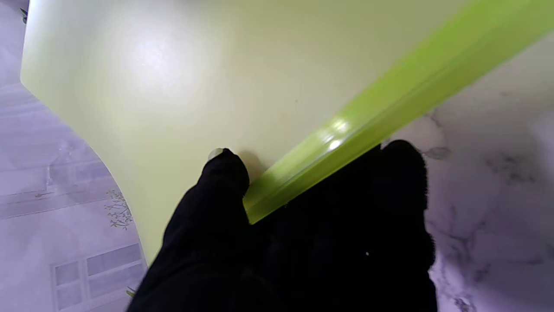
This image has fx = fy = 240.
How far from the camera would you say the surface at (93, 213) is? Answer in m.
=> 0.520
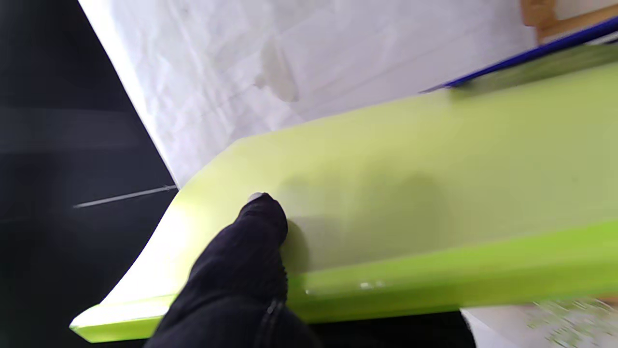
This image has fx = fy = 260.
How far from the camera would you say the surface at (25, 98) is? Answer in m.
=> 1.824
